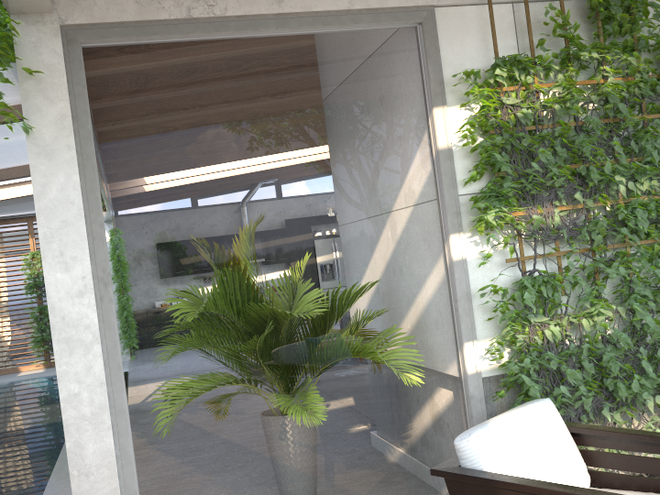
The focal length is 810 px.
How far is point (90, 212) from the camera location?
370 cm

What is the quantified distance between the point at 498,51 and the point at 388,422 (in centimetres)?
193

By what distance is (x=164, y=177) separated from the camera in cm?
383

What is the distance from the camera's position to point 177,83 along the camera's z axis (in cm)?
386

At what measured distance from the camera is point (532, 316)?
4.05 m

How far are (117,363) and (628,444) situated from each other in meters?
2.22

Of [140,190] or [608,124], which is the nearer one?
[140,190]

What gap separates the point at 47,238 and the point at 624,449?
2618 mm

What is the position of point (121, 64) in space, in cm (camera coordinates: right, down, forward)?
(-97, -85, 380)

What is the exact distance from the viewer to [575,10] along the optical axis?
4359 millimetres

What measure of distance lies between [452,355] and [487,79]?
54.9 inches

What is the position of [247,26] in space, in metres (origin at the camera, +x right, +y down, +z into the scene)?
(-0.39, -1.06, 3.91)

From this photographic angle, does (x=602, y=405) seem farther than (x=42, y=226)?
Yes

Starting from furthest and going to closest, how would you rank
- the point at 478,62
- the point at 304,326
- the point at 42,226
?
the point at 478,62 → the point at 304,326 → the point at 42,226

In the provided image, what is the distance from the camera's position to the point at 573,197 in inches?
163

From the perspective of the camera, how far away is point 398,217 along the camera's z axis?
4.09 meters

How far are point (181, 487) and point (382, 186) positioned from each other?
1743 mm

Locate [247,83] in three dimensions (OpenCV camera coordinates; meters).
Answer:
(-0.40, -0.79, 3.94)

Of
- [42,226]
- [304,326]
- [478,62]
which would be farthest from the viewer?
[478,62]

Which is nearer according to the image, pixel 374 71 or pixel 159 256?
pixel 159 256

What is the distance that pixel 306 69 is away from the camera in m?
4.01

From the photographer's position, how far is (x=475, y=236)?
13.7 ft

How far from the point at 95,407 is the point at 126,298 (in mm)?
511
